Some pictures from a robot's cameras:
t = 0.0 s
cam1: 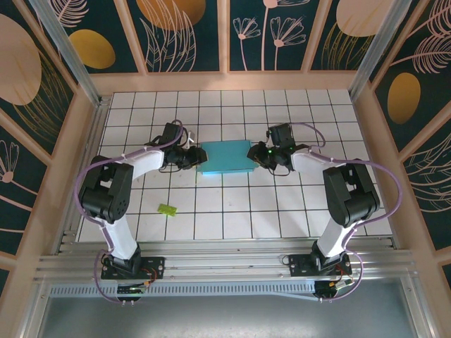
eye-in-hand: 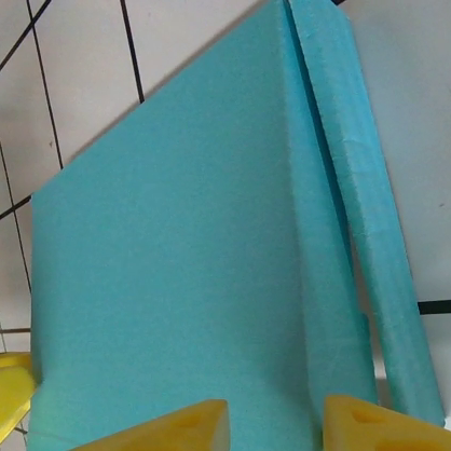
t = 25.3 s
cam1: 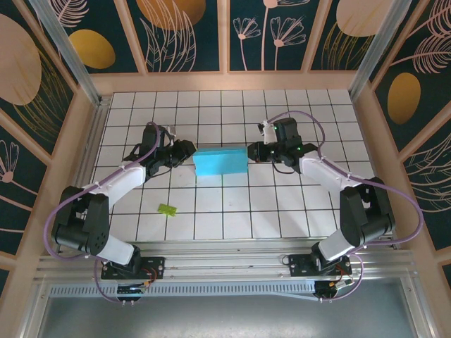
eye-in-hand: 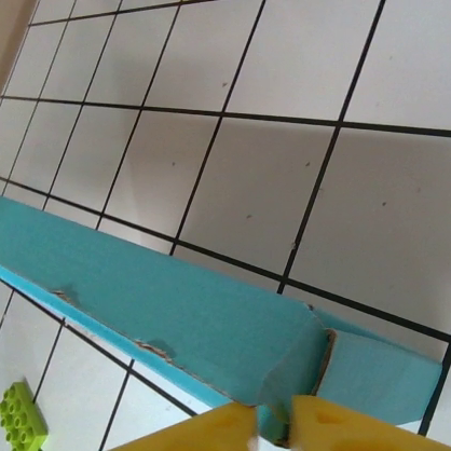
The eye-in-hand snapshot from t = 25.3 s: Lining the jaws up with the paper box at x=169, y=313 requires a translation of 2.7cm to the left and 1.2cm up.
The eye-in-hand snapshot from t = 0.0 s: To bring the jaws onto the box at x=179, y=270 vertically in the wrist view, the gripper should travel 1.1cm up.
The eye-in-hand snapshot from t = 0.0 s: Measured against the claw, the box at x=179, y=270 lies left.
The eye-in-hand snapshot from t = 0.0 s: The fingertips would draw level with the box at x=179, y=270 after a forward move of 5.0cm.
